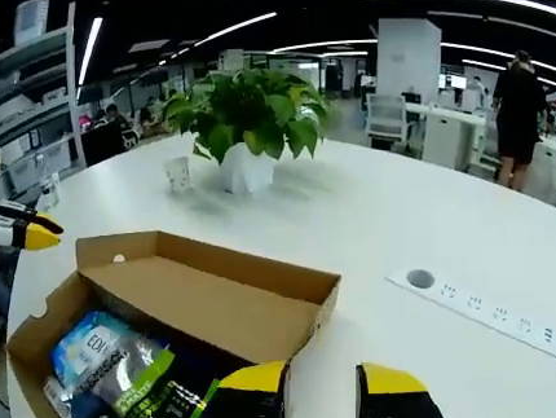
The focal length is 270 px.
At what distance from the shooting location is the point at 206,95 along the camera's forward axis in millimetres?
471

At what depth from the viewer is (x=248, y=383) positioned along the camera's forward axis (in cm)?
7.9

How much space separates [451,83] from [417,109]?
3.261 metres

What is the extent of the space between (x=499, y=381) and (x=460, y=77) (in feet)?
21.591

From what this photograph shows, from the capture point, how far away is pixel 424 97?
14.578ft

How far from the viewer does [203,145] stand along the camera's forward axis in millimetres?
609

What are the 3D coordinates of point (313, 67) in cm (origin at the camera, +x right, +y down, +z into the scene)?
(67.5, -313.3, 544.8)

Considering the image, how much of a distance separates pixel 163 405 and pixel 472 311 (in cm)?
35.7

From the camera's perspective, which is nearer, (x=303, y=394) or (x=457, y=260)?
(x=303, y=394)

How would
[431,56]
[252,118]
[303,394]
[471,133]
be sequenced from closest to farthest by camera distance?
1. [303,394]
2. [252,118]
3. [471,133]
4. [431,56]

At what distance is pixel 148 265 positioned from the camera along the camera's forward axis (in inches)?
13.72

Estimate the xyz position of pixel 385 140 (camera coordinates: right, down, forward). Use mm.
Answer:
(1247, -837, 2991)

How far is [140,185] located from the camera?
2.662 feet

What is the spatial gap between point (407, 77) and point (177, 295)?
222.44 inches

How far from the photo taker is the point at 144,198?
70.2 cm

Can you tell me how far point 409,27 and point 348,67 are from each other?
1.623 metres

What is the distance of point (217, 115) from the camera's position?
522 mm

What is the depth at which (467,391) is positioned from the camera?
17.6 cm

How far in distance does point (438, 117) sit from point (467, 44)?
3904 mm

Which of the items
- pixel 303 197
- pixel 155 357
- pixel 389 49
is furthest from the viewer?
pixel 389 49

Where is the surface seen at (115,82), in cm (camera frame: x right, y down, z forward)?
(-376.4, -292.4, 495.2)

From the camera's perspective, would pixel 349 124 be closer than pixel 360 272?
No
